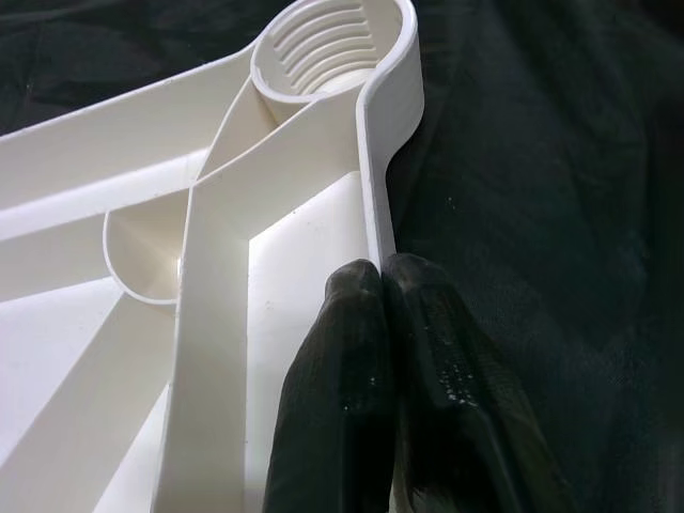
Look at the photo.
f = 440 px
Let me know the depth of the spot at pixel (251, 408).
12.9 cm
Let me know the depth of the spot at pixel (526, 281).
12.6 cm
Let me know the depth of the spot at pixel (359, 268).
8.3 cm
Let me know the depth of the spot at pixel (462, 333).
6.5 cm
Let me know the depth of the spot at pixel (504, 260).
13.0 cm
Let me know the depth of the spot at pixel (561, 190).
13.7 cm
